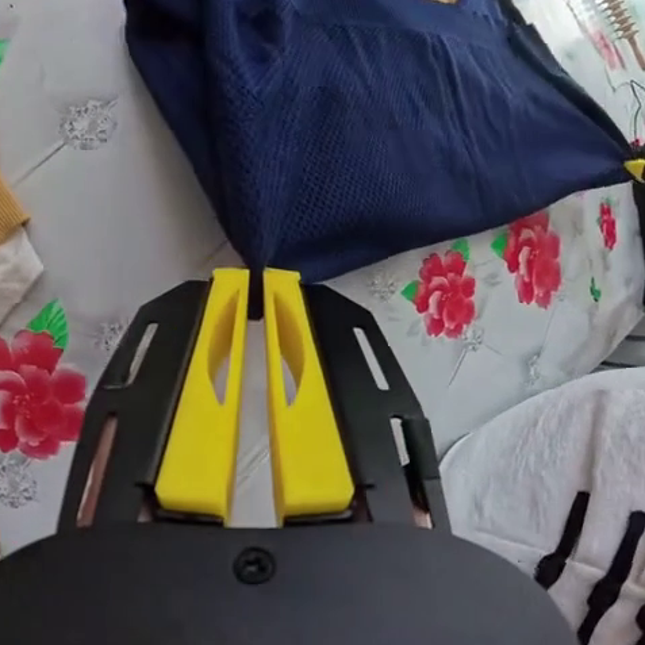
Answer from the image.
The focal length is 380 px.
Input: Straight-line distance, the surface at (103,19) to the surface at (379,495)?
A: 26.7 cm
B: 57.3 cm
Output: A: 26.7 cm
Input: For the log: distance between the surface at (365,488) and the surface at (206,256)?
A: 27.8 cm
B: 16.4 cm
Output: B: 16.4 cm
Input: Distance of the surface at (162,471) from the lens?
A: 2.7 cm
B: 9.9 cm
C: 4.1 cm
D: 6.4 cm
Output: D: 6.4 cm
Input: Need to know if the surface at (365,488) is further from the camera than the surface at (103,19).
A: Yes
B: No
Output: B: No
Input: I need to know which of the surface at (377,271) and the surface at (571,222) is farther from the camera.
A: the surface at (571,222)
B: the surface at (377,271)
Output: A: the surface at (571,222)
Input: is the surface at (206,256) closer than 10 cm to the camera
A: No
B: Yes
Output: A: No
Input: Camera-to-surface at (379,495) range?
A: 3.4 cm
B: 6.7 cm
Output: B: 6.7 cm
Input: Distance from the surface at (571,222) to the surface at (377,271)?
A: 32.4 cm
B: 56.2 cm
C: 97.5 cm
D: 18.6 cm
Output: A: 32.4 cm
